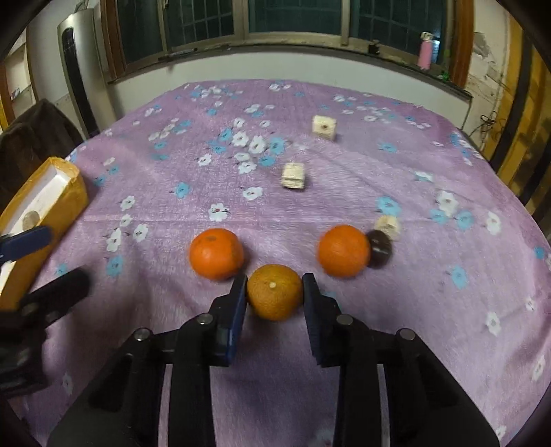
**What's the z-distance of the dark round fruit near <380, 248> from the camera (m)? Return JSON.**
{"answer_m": 0.124}

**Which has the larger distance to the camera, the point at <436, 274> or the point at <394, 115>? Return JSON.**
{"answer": "point at <394, 115>"}

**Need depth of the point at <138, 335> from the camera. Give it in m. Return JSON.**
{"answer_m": 0.062}

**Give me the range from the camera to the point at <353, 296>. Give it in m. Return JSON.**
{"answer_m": 0.123}

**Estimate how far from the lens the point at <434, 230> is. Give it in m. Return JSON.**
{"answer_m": 0.152}

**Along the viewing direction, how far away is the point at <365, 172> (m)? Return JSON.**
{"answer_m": 0.192}

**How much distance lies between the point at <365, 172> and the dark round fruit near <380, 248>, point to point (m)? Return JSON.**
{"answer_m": 0.099}

